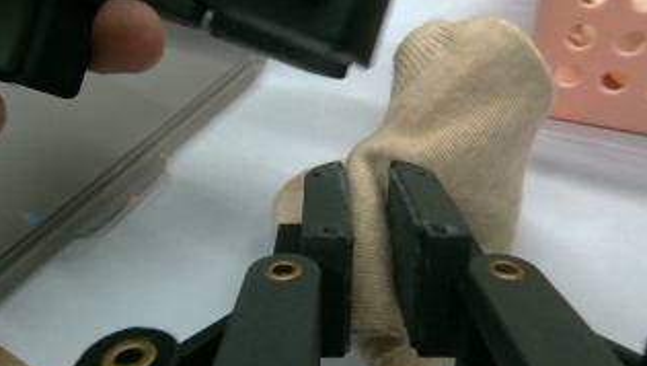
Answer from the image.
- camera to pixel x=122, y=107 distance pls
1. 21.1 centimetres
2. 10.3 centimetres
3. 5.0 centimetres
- 1. 21.1 centimetres
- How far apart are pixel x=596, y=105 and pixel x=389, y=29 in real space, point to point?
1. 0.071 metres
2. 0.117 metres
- 2. 0.117 metres
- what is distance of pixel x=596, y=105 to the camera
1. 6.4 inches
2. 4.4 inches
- 1. 6.4 inches
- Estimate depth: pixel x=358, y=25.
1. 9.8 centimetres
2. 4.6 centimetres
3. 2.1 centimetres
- 1. 9.8 centimetres
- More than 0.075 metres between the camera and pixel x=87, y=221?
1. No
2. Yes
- 2. Yes
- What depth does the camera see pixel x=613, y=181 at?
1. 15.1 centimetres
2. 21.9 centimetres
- 1. 15.1 centimetres
